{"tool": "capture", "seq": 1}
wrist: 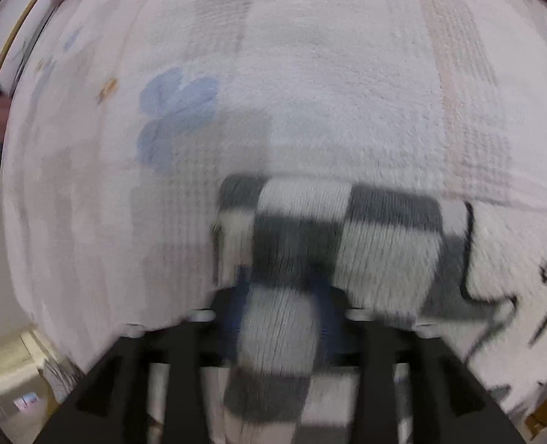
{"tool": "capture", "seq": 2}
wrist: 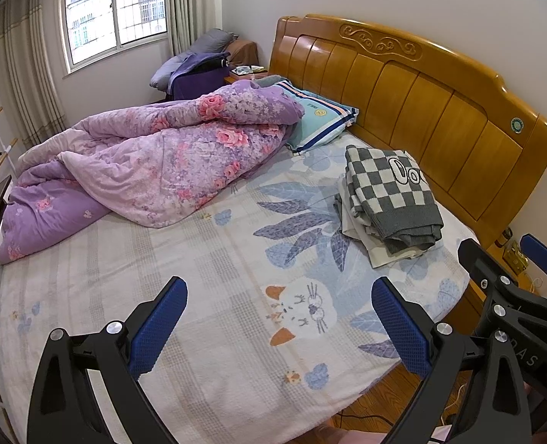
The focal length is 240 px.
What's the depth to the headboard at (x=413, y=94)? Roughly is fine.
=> Around 717 mm.
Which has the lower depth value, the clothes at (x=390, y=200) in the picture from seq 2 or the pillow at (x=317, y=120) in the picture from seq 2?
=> It looks like the clothes is nearer.
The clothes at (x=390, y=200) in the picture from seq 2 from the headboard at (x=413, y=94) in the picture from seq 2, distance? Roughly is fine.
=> ~517 mm
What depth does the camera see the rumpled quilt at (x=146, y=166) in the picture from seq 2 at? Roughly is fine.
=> Approximately 742 mm.
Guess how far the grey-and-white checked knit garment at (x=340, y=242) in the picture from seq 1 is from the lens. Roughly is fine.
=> That's 117 mm.
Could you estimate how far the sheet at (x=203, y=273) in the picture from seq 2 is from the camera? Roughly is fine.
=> Depth: 615 mm.
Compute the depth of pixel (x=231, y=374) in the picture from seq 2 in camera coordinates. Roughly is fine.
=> 441 mm from the camera.
